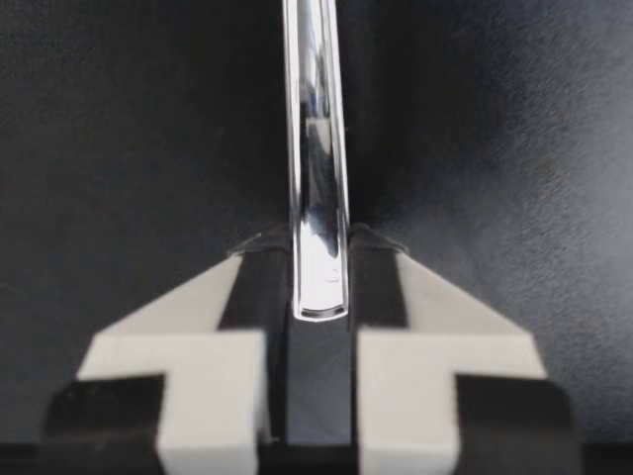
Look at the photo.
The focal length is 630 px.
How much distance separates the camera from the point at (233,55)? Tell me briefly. The camera sees the point at (233,55) at a depth of 142 mm.
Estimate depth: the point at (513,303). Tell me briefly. The camera sees the point at (513,303) at a depth of 163 mm.
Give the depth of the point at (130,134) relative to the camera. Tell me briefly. From where the picture was taken, the point at (130,134) is about 155 mm away.
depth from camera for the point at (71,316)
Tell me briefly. Along the camera's viewing axis, the point at (71,316) is 187 mm out.
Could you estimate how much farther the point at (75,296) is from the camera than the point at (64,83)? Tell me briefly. The difference in camera distance, the point at (75,296) minus the point at (64,83), is 32 mm.
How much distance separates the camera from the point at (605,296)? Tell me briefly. From where the picture was taken, the point at (605,296) is about 159 mm away.
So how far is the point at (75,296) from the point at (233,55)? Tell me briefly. The straight-line distance between the point at (75,296) and the point at (233,55) is 87 mm.
